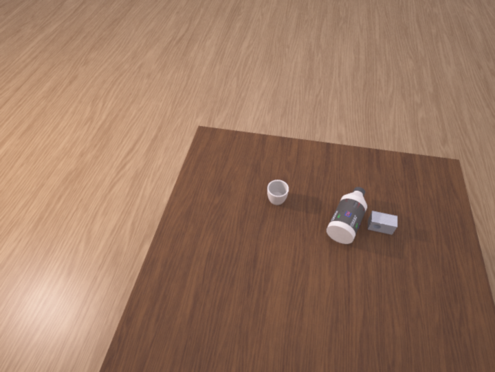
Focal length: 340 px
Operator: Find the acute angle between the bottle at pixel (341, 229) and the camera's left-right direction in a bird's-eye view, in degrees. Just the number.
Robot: 60
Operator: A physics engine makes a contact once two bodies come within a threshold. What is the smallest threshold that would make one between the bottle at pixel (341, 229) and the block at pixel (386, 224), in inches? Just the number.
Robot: 0.6
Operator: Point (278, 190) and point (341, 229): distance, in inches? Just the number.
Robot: 8.4
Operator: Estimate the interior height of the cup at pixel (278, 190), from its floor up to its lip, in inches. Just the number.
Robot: 1.7
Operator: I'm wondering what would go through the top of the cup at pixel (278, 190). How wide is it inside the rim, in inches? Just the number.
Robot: 2.0
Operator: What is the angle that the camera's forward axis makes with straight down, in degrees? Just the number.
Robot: 37
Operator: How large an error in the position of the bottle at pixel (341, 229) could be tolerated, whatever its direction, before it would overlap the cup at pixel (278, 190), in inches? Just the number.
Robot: 5.1
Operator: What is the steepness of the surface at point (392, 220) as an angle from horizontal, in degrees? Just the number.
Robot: 0
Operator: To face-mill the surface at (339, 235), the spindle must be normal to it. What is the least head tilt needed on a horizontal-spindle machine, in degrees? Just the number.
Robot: 0
